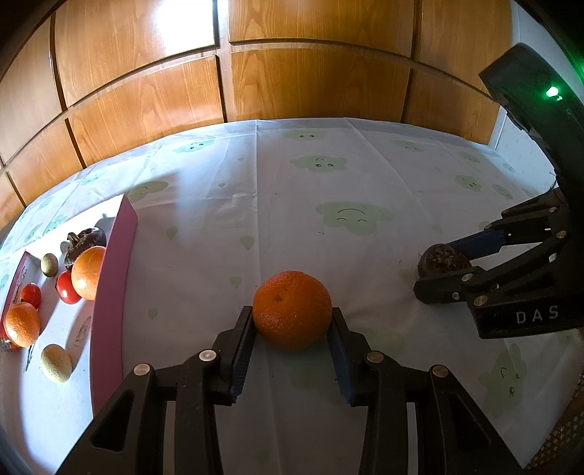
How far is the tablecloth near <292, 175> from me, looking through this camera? about 22.4 cm
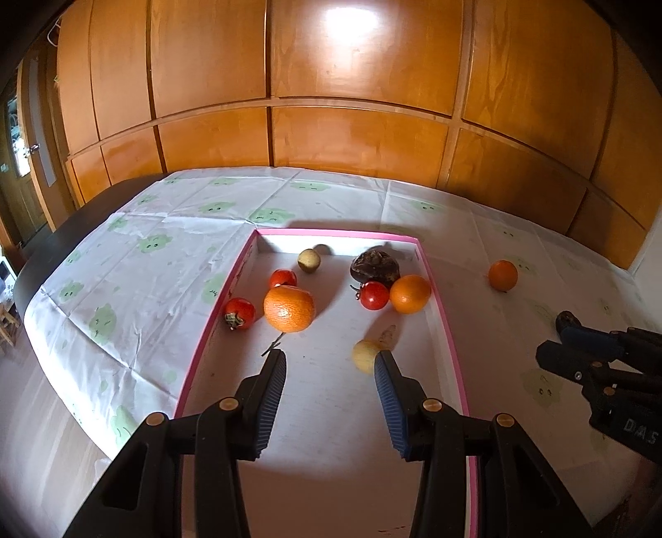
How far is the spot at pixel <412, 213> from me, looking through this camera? about 37.7 cm
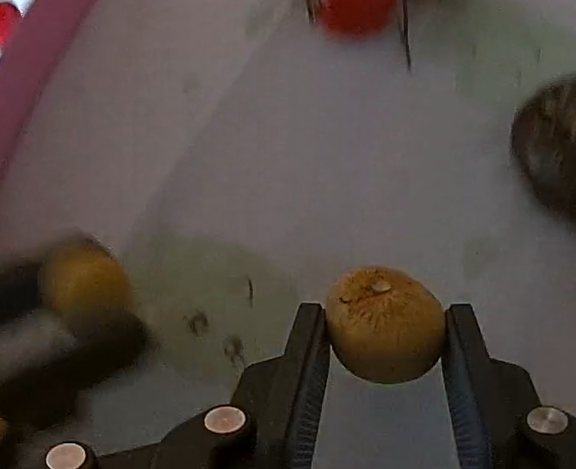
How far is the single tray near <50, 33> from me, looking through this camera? about 21.2 cm
